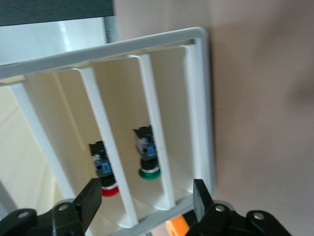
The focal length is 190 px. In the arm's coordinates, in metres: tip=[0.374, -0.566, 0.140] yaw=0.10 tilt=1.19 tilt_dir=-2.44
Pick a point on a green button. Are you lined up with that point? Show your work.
Green button: pixel (148, 172)
Going straight down, the gripper lands at: (262, 139)
Gap right in the picture ~ -0.084 m
Gap up in the picture ~ -0.089 m
Picture right, in the arm's axes = (cos(yaw), sin(yaw)) = (cos(0.10), sin(0.10)) = (0.995, 0.100)
Picture up, in the arm's axes = (-sin(yaw), cos(yaw)) = (-0.100, 0.995)
Move = gap right * picture right + gap up * picture up = -0.084 * (0.995, 0.100) + (-0.089) * (-0.100, 0.995) = (-0.075, -0.097) m
New position = tip + move = (0.374, -0.566) + (-0.075, -0.097) = (0.299, -0.663) m
Length of the move = sqrt((-0.075)**2 + (-0.097)**2) = 0.123 m
Lined up (within 0.02 m)? 0.123 >= 0.02, so no
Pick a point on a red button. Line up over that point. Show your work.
Red button: pixel (110, 191)
Going straight down, the gripper lands at: (262, 139)
Gap right in the picture ~ -0.084 m
Gap up in the picture ~ -0.099 m
Picture right, in the arm's axes = (cos(yaw), sin(yaw)) = (cos(0.10), sin(0.10)) = (0.995, 0.100)
Picture up, in the arm's axes = (-sin(yaw), cos(yaw)) = (-0.100, 0.995)
Move = gap right * picture right + gap up * picture up = -0.084 * (0.995, 0.100) + (-0.099) * (-0.100, 0.995) = (-0.074, -0.107) m
New position = tip + move = (0.374, -0.566) + (-0.074, -0.107) = (0.300, -0.673) m
Length of the move = sqrt((-0.074)**2 + (-0.107)**2) = 0.130 m
Already lined up (within 0.02 m)? 0.130 >= 0.02, so no
